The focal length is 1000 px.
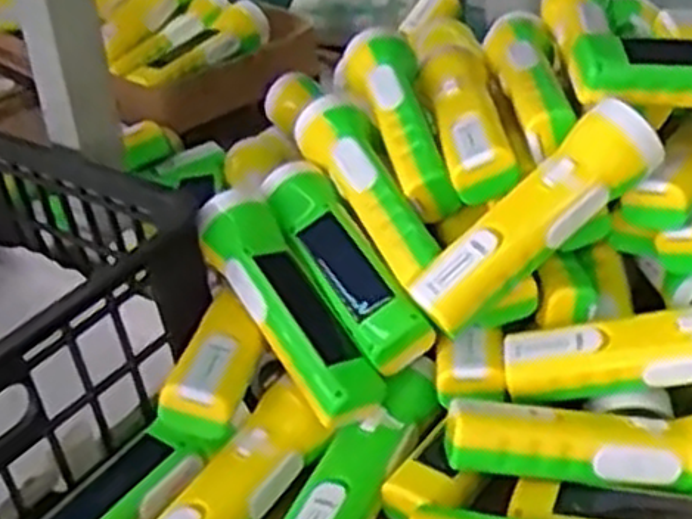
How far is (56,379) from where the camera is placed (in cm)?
57.5

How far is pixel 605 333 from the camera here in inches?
22.80

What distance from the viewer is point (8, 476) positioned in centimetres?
57.2

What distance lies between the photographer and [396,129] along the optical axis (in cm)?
66.3

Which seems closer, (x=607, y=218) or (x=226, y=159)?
(x=607, y=218)

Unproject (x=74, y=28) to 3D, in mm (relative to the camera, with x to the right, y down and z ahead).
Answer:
(-182, -155, 682)

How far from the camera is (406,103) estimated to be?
67.1 cm

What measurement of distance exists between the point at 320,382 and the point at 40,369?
15.5cm

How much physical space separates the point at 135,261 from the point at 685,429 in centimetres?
32.5

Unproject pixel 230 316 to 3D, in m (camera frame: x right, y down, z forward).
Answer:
(-0.071, 0.035, 0.623)

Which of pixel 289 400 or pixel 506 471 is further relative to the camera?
pixel 289 400

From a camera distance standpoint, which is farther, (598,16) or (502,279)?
(598,16)

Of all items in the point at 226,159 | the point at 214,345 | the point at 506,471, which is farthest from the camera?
the point at 226,159

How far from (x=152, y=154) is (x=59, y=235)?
0.379 ft

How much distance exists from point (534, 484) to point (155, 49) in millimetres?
689

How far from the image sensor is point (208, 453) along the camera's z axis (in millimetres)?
609

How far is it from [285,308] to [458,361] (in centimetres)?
11.0

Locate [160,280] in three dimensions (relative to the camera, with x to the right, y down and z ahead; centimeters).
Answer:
(-11.5, 1.3, 62.9)

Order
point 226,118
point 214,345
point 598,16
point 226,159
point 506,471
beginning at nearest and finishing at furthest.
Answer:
point 506,471
point 214,345
point 598,16
point 226,159
point 226,118

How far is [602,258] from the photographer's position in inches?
25.68

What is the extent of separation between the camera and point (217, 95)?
1034 millimetres

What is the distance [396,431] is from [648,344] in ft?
0.510

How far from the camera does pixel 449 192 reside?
63.9 cm
